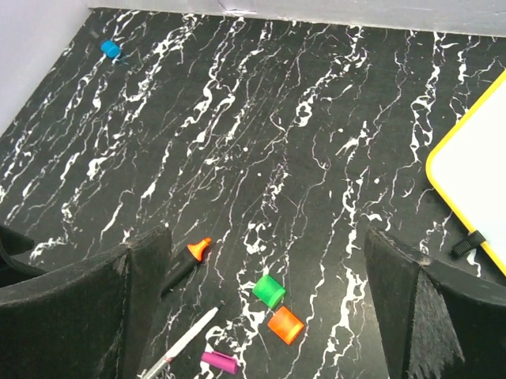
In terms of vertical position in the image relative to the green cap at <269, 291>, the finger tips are further up.
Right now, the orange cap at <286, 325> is 24.9 centimeters from the gripper tips.
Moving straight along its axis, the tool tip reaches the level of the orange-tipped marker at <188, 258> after 13.0 centimeters.
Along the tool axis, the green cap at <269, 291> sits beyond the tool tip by 8.0 centimeters.
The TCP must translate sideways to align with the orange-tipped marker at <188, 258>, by 10.8 centimeters left.
